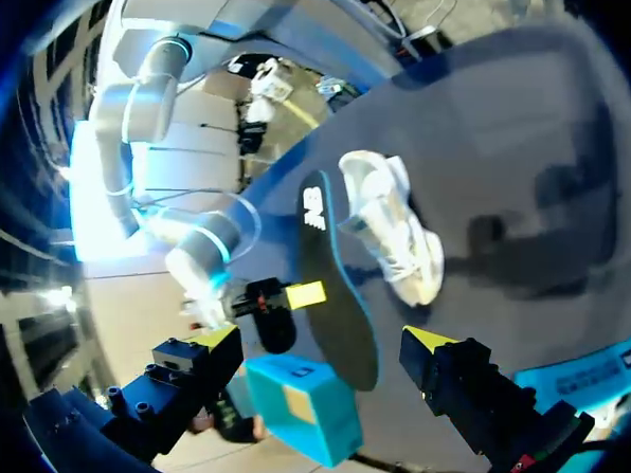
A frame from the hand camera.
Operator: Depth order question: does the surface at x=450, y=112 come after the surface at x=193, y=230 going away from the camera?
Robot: no
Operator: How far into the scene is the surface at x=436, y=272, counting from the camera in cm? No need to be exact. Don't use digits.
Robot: thirty-two centimetres
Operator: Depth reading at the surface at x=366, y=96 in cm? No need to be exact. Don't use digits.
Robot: forty-five centimetres
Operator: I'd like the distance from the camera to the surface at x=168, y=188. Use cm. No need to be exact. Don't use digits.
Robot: one hundred eighty-seven centimetres
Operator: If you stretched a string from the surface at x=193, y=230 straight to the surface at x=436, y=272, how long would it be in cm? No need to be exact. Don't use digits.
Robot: forty-seven centimetres
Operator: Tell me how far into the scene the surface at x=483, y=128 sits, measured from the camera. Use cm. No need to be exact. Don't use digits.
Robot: twenty-seven centimetres
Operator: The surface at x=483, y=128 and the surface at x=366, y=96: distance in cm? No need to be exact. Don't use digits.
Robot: twenty-eight centimetres
